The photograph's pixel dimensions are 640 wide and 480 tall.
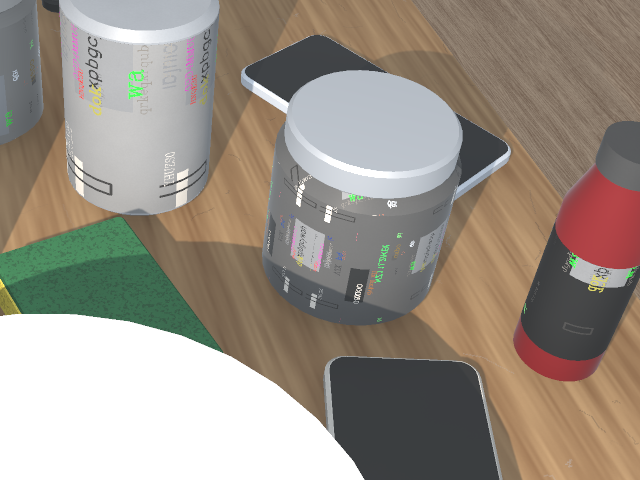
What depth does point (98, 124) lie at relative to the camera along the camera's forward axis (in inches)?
19.55

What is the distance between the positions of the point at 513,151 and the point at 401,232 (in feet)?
0.62

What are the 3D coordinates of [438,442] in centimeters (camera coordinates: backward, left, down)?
(-44.4, -5.0, 8.6)

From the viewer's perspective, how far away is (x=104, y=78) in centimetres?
47.7

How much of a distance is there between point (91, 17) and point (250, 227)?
13.6 cm

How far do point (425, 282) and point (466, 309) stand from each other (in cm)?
3.3

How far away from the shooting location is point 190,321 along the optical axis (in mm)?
449

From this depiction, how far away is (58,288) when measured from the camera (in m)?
0.45

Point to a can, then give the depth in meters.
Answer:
(138, 100), 0.484 meters

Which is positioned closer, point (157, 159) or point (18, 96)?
point (157, 159)

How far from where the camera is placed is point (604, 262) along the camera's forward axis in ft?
1.44

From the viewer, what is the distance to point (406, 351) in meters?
0.49

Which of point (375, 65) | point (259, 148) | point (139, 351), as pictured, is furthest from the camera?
point (375, 65)

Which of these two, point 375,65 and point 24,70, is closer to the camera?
point 24,70

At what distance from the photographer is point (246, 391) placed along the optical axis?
1.064 ft

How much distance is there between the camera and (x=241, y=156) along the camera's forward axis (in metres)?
0.58

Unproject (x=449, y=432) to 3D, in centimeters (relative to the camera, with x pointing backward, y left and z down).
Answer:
(-44.9, -5.6, 8.3)

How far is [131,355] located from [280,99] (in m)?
0.31
